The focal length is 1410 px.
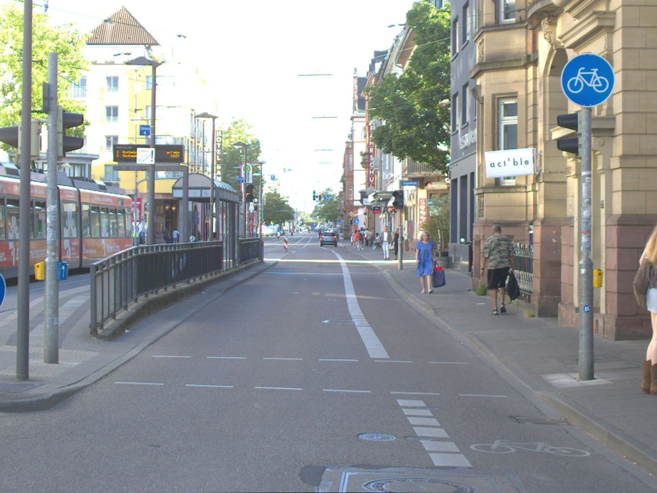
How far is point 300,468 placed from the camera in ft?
28.9

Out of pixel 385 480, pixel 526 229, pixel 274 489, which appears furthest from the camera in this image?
pixel 526 229

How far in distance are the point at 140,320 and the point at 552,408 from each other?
9.66 metres

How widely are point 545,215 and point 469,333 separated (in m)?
8.09

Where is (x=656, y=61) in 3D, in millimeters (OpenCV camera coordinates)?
(4634, -2595, 19911)

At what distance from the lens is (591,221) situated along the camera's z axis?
73.9ft

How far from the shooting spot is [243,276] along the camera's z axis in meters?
45.5

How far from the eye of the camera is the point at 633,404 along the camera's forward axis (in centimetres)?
1294

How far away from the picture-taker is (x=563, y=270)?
1038 inches

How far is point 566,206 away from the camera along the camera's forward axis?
26.4m

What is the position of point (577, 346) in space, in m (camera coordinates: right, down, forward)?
(3.63, 1.45, 20.52)

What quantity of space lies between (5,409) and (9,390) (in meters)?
0.45

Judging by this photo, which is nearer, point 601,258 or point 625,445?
point 625,445

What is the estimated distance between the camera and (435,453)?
9726 mm

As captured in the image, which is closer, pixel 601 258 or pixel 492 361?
pixel 492 361

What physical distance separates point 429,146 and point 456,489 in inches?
2108

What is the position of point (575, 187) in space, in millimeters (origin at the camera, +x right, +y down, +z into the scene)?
(4618, -1100, 26368)

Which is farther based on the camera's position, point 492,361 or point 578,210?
point 578,210

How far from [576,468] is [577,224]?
17.3 metres

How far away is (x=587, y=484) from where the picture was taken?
872cm

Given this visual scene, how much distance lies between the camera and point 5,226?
3608cm

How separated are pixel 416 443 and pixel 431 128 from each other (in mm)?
52156

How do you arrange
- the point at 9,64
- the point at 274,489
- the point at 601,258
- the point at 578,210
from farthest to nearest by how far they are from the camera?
the point at 9,64 > the point at 578,210 > the point at 601,258 > the point at 274,489
